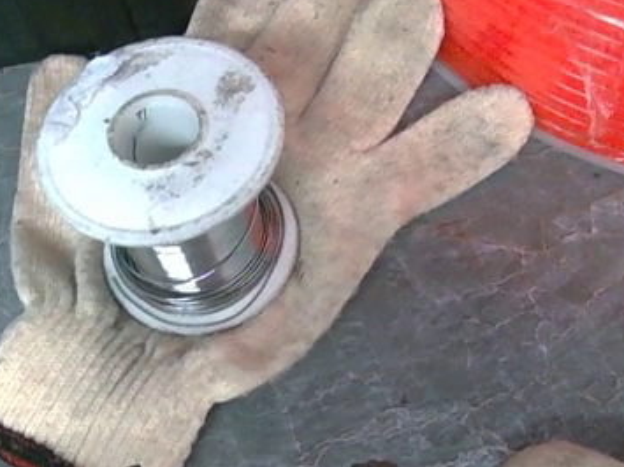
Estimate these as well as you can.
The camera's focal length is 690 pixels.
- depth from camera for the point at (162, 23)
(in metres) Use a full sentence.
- The point at (162, 23) is at a depth of 0.25 meters.
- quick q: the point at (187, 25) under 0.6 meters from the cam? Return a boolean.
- True
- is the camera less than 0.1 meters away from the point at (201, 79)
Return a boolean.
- False
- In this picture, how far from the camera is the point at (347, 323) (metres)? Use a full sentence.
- The picture puts the point at (347, 323) at a depth of 0.21 meters.
